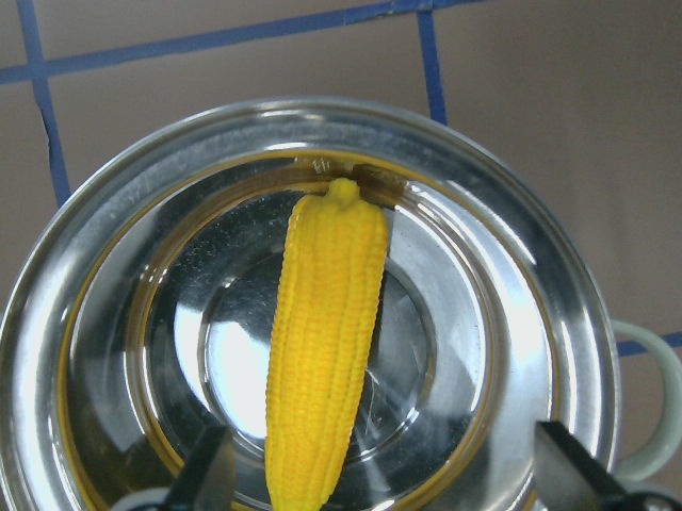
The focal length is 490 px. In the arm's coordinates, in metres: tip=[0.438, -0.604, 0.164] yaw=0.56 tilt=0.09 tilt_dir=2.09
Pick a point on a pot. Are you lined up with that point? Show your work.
Pot: pixel (139, 322)
Spot straight below the gripper: (369, 379)
Error right in the image ≈ -0.117 m
Error up in the image ≈ 0.026 m
Image right, in the arm's axes = (cos(yaw), sin(yaw)) = (cos(0.56), sin(0.56)) = (0.847, 0.531)
Image up, in the arm's axes = (-sin(yaw), cos(yaw)) = (-0.531, 0.847)
Move = error right * image right + error up * image up = -0.117 * (0.847, 0.531) + 0.026 * (-0.531, 0.847) = (-0.113, -0.040) m
Target = tip + move = (0.438, -0.604) + (-0.113, -0.040) = (0.325, -0.644) m
Distance to move = sqrt((-0.113)^2 + (-0.040)^2) = 0.120 m
Lined up (within 0.02 m)? 0.120 >= 0.02, so no
